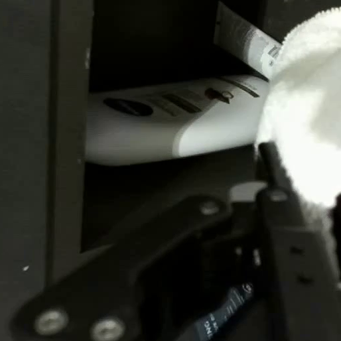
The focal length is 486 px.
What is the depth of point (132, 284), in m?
0.093
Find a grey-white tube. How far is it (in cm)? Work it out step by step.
Location: (247, 40)
Opposite edges: (232, 55), (254, 25)
Span in the image = √((254 − 232)² + (55 − 25)²) = 37 px
Physical span ≈ 3.5 cm
Distance = focal length × physical span / span in the image = 486 × 3.5 / 37 = 46.0 cm
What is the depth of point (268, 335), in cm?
8.3
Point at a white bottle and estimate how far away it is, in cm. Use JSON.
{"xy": [178, 120], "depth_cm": 36.8}
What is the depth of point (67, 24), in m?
0.218
